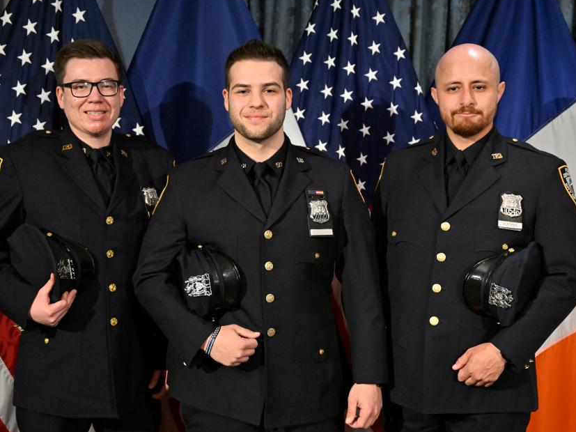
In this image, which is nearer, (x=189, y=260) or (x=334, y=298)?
(x=189, y=260)

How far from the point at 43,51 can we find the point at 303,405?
203cm

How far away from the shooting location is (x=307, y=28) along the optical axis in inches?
125

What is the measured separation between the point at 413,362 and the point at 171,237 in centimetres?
93

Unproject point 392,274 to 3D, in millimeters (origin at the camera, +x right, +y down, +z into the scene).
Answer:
(376, 209, 2322)

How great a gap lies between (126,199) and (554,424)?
227 cm

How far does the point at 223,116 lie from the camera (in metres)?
3.12

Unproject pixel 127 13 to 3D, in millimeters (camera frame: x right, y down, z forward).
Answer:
(-869, -1097, 3478)

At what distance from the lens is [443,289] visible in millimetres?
2187

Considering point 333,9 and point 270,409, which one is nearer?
point 270,409

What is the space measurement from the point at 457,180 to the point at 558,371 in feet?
4.46

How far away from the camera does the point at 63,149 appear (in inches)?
93.1

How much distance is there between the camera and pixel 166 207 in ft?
7.10

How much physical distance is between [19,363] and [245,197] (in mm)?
1039

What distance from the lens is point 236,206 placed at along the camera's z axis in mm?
2127

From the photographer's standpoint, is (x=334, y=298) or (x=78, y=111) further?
(x=334, y=298)

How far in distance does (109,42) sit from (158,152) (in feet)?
2.58

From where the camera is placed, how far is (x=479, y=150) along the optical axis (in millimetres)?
2316

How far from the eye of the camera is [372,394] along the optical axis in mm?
2062

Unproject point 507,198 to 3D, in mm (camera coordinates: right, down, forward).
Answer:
(737, -57, 2171)

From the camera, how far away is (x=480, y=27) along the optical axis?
3.18 m
